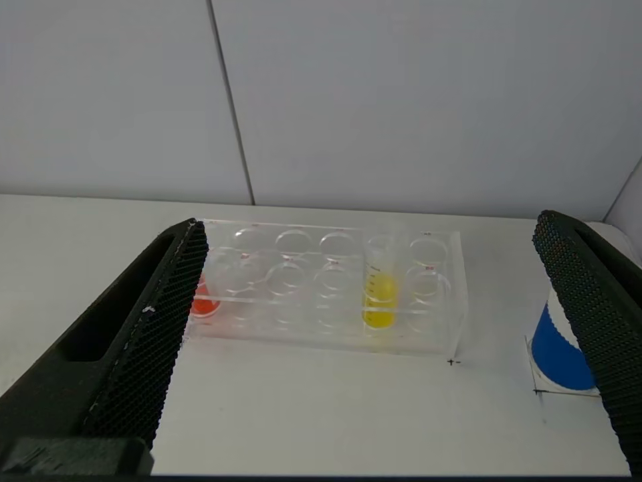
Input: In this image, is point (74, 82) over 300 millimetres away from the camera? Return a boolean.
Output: True
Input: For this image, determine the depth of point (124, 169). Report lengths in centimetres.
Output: I'd estimate 49.5 centimetres.
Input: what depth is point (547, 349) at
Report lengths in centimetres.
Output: Approximately 31.4 centimetres.
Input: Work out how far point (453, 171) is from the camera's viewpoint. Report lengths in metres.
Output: Roughly 0.445 metres.
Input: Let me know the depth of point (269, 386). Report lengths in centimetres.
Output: Maybe 34.7 centimetres.
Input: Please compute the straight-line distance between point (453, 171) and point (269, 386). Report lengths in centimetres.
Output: Straight line: 27.6 centimetres.
